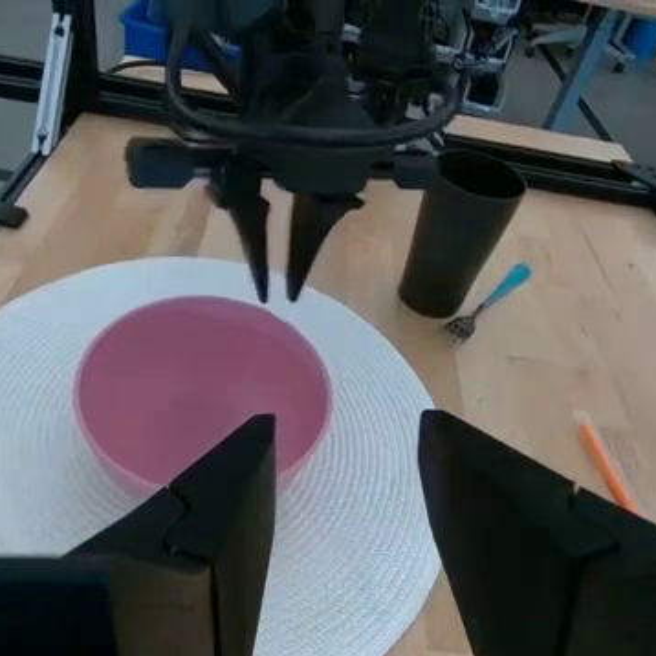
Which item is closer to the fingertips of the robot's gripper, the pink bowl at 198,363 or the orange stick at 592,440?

the pink bowl

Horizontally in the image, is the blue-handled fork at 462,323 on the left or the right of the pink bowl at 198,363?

right

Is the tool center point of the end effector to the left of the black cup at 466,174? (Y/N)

Y

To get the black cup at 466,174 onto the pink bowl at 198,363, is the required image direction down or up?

down

